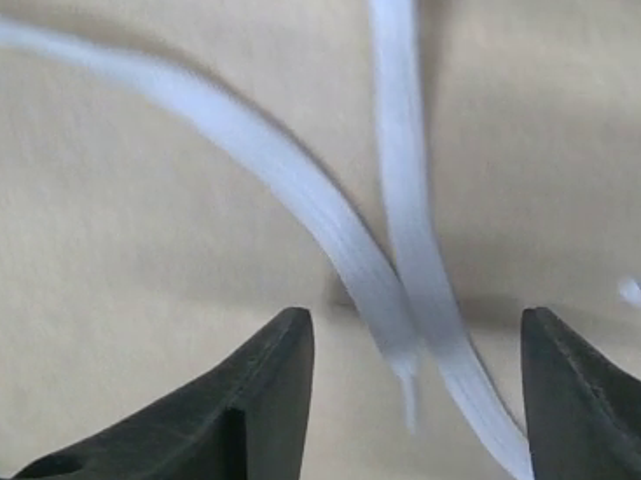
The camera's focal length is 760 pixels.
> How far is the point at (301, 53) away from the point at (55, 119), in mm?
about 53 millimetres
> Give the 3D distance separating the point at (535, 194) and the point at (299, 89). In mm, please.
about 49 millimetres
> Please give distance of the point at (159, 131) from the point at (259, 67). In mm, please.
about 25 millimetres
